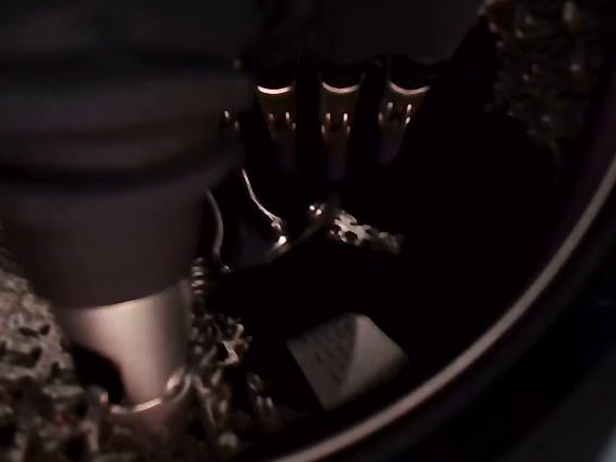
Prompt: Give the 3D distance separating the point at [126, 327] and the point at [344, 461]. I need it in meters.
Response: 0.059 meters

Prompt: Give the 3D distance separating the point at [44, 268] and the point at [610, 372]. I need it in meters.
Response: 0.131 meters

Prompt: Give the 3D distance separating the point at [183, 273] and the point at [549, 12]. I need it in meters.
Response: 0.133 meters

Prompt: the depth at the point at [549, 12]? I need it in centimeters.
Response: 11.3 centimeters

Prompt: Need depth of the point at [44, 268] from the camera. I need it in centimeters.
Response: 5.7 centimeters

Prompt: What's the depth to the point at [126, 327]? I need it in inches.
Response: 2.6 inches

